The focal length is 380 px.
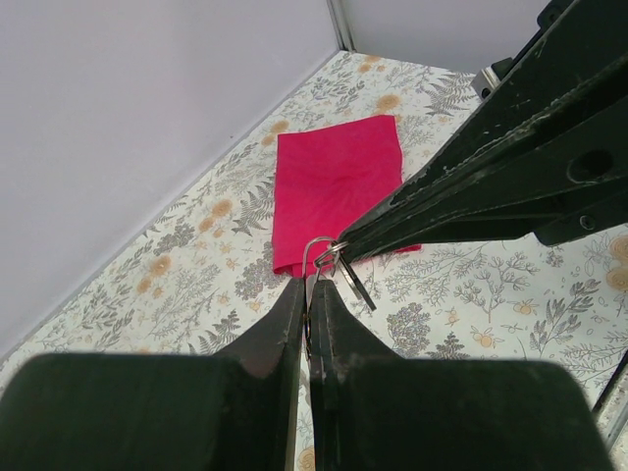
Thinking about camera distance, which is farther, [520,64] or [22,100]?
[22,100]

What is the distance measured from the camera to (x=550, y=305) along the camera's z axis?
0.418 metres

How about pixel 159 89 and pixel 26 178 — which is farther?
pixel 159 89

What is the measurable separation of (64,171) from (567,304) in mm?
739

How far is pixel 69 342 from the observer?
0.624 m

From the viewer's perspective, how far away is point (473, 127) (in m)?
0.112

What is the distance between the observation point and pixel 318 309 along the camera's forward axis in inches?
4.28

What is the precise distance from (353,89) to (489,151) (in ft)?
2.339

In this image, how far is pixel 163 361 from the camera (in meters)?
0.033

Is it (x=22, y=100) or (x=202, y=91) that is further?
(x=202, y=91)

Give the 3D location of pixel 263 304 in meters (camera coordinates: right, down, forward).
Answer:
(-0.075, 0.091, 0.543)

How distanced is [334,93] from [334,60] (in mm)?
128

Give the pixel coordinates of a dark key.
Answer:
(359,286)

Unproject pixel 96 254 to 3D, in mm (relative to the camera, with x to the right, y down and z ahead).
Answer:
(-413, 26, 711)

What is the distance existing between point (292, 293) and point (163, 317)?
531 millimetres

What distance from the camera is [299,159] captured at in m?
0.665

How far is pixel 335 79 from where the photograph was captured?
80.8cm

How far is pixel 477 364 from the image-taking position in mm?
33
